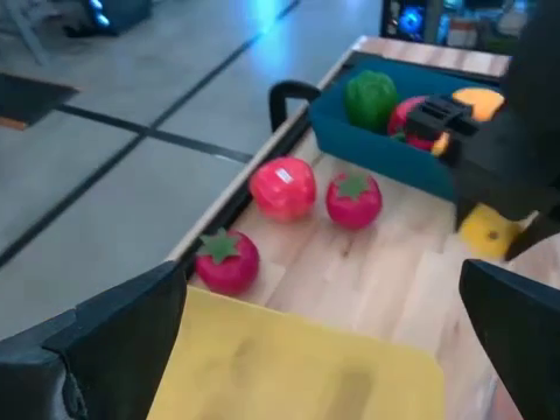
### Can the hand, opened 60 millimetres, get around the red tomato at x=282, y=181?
No

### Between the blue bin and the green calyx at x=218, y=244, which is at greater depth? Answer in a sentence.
The blue bin is farther.

